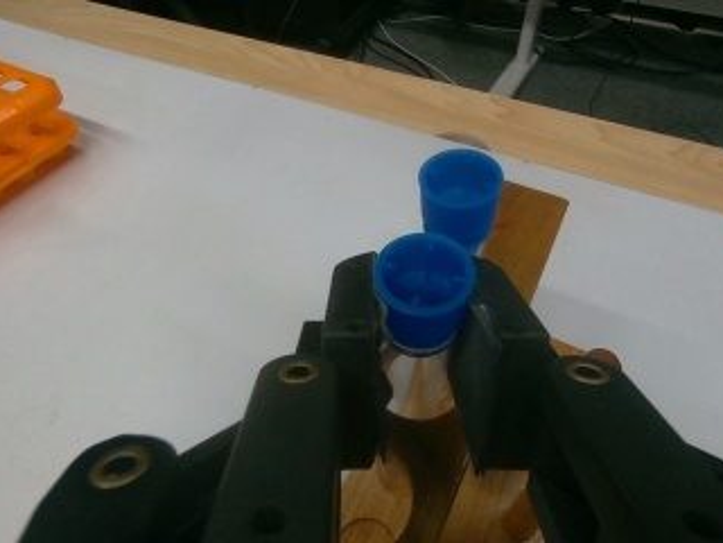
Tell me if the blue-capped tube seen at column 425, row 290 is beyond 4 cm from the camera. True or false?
True.
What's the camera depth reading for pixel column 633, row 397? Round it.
Maybe 6 cm.
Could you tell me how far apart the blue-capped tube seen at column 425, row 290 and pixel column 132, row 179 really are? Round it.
About 25 cm, straight-line.
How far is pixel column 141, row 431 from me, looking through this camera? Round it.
Maybe 19 cm.
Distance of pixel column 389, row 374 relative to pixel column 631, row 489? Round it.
That's roughly 5 cm.
